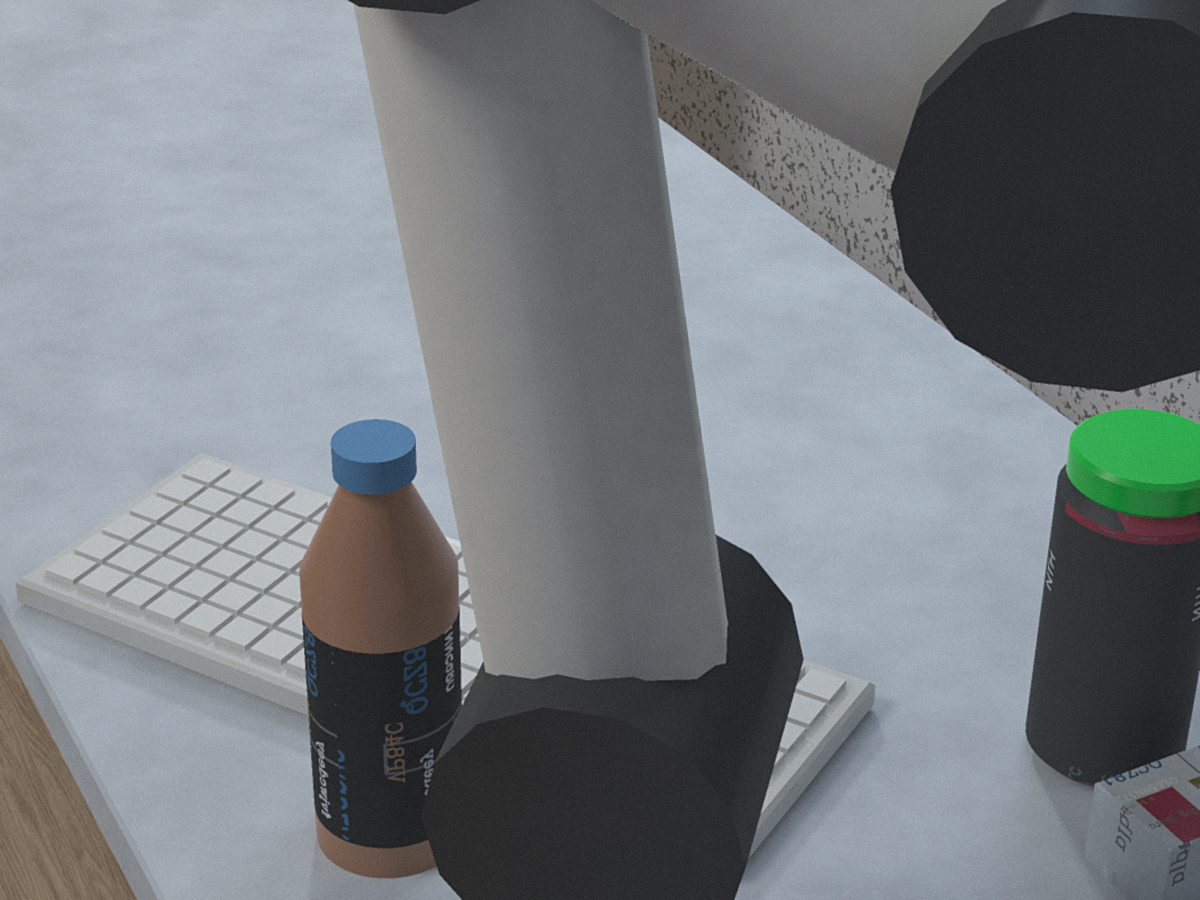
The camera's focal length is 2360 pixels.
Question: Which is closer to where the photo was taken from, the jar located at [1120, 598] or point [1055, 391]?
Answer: the jar located at [1120, 598]

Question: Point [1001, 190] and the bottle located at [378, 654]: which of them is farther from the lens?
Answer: the bottle located at [378, 654]

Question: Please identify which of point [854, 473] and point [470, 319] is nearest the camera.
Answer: point [470, 319]

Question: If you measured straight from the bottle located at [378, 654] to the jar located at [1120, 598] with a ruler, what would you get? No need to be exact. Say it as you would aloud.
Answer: twenty-eight centimetres

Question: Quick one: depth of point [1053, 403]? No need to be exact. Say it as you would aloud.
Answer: one hundred sixty-two centimetres

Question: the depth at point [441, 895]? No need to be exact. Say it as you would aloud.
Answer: eighty-nine centimetres

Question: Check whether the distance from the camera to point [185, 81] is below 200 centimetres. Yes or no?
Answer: yes

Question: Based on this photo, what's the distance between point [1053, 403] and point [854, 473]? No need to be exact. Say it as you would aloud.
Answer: fifty centimetres

